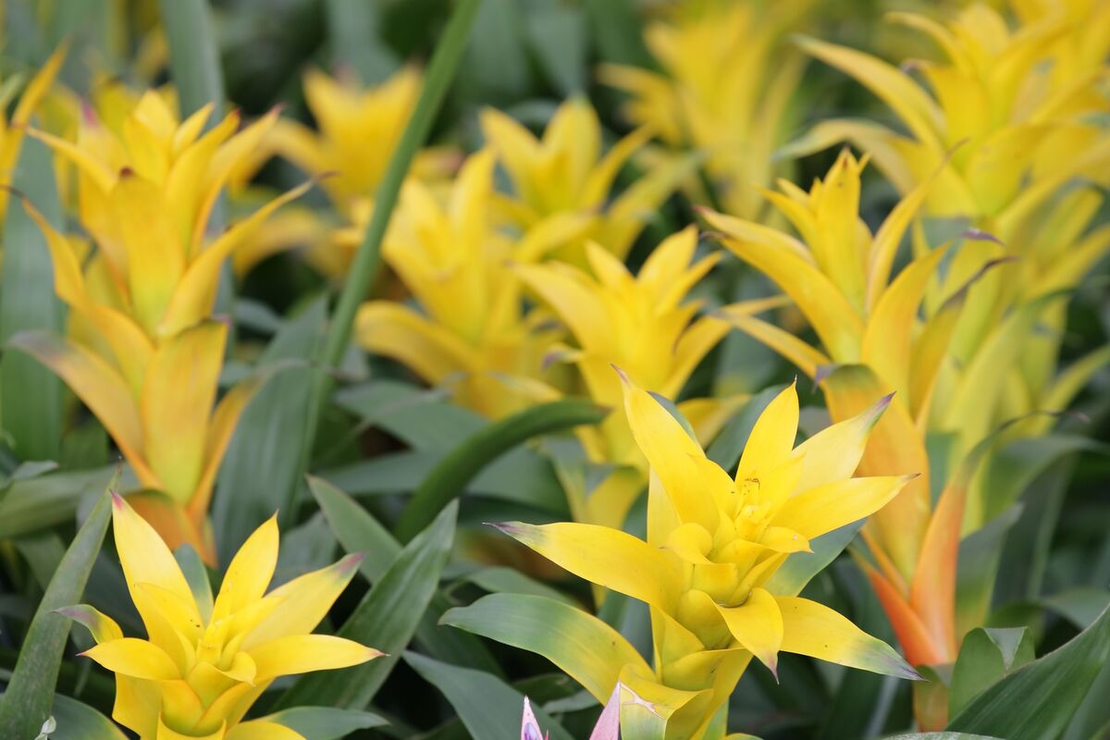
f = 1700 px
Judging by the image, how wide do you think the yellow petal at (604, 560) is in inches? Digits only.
0.7

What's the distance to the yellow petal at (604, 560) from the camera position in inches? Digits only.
20.6

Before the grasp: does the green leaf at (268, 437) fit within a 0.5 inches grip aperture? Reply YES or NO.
NO

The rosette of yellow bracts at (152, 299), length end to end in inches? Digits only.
6.5

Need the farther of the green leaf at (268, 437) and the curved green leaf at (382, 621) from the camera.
green leaf

